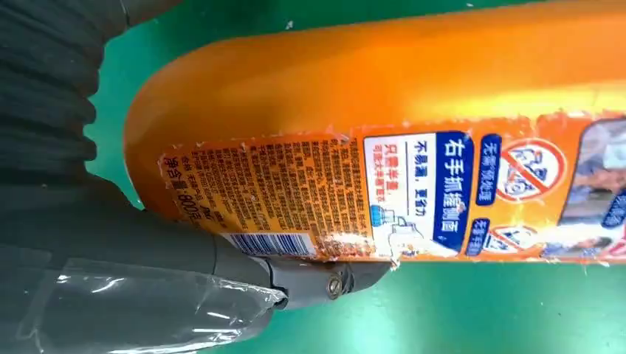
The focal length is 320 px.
Measured in 3D, the distance from point [190, 104] to point [275, 82] is 0.025 meters.
Point [247, 113] sits 0.085 meters from the camera.
The camera sees point [190, 104] at a depth of 0.088 meters.
The distance from the camera to point [455, 90] is 0.074 meters.
Point [275, 82] is at a depth of 0.084 meters.
